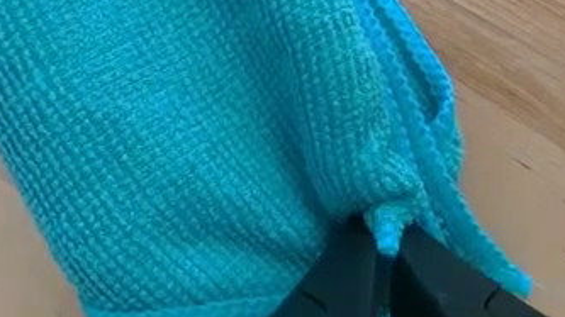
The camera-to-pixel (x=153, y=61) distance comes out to 107 mm.
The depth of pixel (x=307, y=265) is 103 mm.
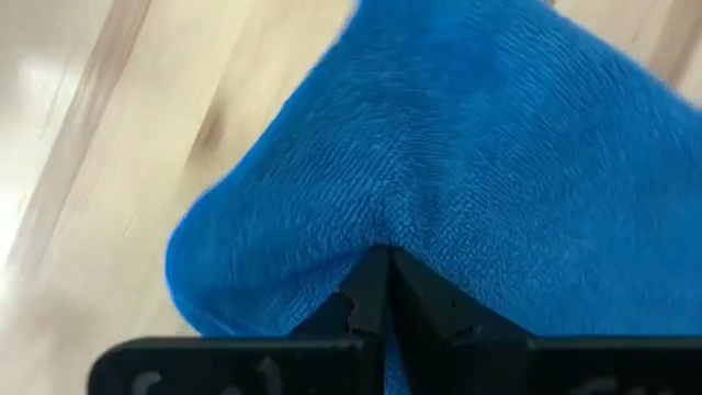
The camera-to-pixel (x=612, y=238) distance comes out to 93 mm.
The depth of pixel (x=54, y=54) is 97 mm.
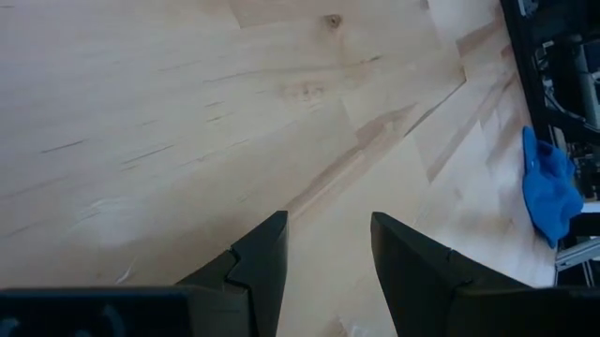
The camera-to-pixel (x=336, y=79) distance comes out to 164 mm.
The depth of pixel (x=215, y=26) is 117 mm.
